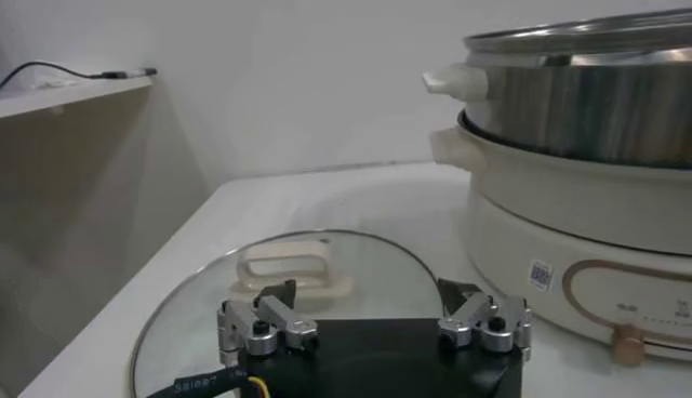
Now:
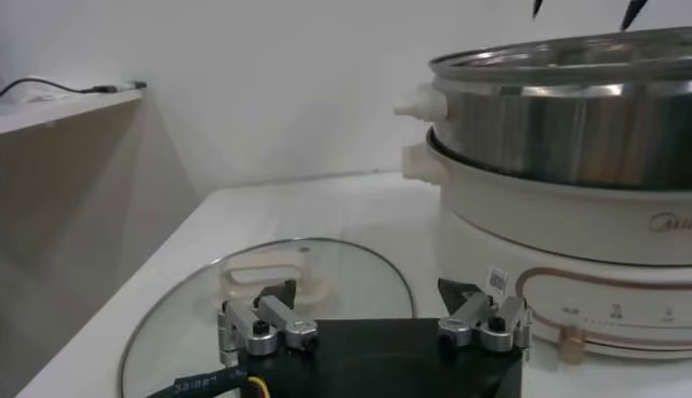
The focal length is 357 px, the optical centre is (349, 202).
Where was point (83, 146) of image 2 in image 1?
[92, 135]
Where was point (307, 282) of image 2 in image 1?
[330, 275]
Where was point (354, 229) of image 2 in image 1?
[373, 221]
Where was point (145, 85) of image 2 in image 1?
[155, 72]
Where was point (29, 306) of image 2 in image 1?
[39, 298]
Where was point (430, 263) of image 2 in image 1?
[462, 256]
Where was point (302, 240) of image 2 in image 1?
[321, 232]
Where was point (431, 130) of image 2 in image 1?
[463, 113]
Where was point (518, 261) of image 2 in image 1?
[565, 252]
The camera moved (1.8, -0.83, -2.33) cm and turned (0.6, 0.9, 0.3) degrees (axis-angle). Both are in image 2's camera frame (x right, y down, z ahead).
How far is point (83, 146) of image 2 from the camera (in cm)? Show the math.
Same point in image 1: (92, 135)
Lens distortion: small
With the camera's turn undone = (92, 135) rotated by (-0.6, -0.9, -0.3) degrees = (84, 139)
Shift in y = 139 - 146 = -7 px, too small to triangulate
Depth by eye ≈ 69.4 cm
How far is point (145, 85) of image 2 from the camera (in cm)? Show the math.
Same point in image 1: (155, 72)
Lens distortion: small
With the camera's turn undone = (155, 72) rotated by (-0.6, -0.9, -0.3) degrees = (148, 76)
Shift in y = 76 - 85 = -9 px, too small to triangulate
Depth by eye ≈ 64.2 cm
